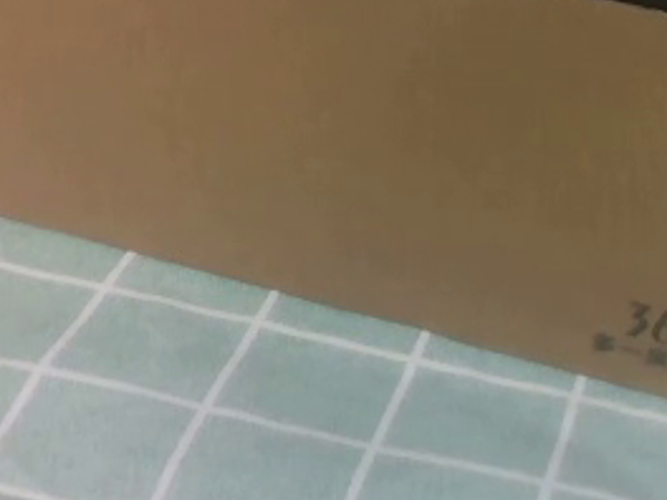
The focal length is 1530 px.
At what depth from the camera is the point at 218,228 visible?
44.0cm

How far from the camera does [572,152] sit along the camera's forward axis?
38.1 cm

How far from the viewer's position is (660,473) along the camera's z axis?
0.39 meters

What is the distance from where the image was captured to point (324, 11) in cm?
38.9

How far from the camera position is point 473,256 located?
0.41 metres

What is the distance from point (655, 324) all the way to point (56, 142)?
6.93 inches

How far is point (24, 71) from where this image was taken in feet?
1.43

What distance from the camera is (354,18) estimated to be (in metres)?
0.39

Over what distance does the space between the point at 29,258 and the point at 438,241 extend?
0.12m

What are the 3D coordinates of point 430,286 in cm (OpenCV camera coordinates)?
(2.6, 1.0, 41.9)

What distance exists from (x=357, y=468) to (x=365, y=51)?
0.348 ft

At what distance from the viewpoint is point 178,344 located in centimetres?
42.9

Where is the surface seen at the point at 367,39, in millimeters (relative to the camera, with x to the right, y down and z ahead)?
(9, -54, 389)

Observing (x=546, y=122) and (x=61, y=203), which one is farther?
(x=61, y=203)

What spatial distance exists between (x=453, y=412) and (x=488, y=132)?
76mm

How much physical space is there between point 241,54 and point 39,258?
9.7cm

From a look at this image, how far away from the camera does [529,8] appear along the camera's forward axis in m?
0.36

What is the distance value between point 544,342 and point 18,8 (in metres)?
0.17

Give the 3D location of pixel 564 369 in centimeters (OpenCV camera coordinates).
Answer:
(6.3, 3.3, 41.6)
